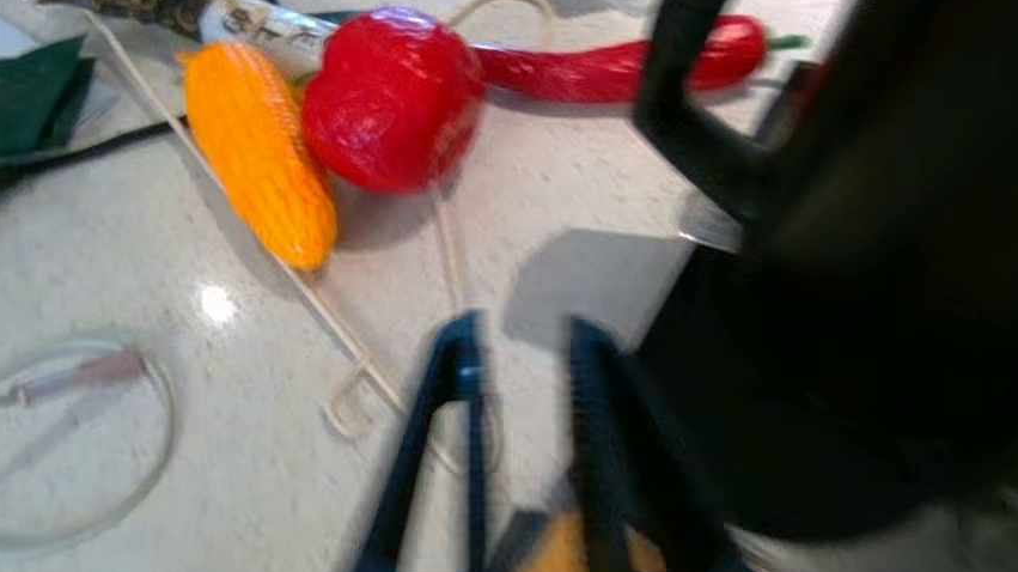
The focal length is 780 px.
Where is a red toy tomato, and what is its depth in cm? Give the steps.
Position in the image: (394, 90)
Endpoints: (357, 185), (433, 18)
Span in the image = √((433 - 357)² + (185 - 18)²) = 183 px
Physical span ≈ 7.5 cm
Distance = focal length · physical span / span in the image = 780 · 7.5 / 183 = 32.0 cm
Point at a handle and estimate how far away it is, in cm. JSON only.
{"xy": [719, 159], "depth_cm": 28.9}
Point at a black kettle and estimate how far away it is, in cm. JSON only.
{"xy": [974, 198], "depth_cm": 21.6}
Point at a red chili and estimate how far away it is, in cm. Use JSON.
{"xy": [591, 75], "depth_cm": 37.4}
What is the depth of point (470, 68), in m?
0.33
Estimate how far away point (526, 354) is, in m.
0.33
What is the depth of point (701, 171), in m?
0.29
